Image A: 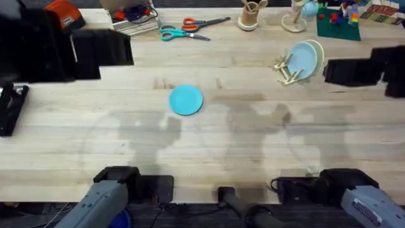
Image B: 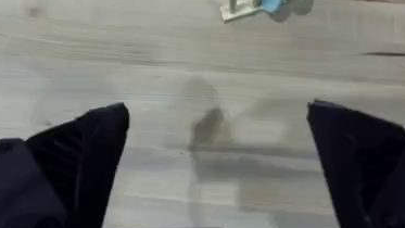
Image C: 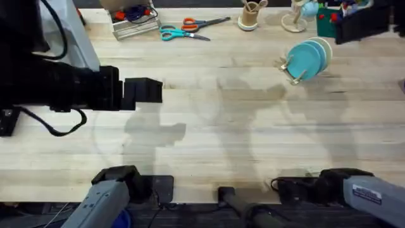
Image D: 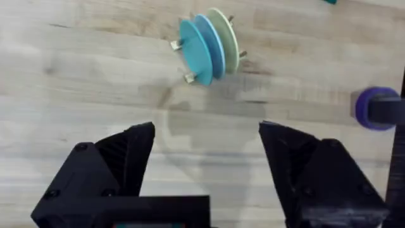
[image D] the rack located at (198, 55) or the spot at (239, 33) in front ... The rack located at (198, 55).
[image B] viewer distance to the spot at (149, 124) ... 447 mm.
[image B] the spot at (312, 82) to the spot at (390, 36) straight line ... 101 mm.
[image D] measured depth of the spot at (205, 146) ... 479 mm.
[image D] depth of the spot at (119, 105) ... 447 mm.
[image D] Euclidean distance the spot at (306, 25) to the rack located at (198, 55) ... 268 mm.
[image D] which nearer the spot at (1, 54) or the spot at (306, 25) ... The spot at (1, 54).
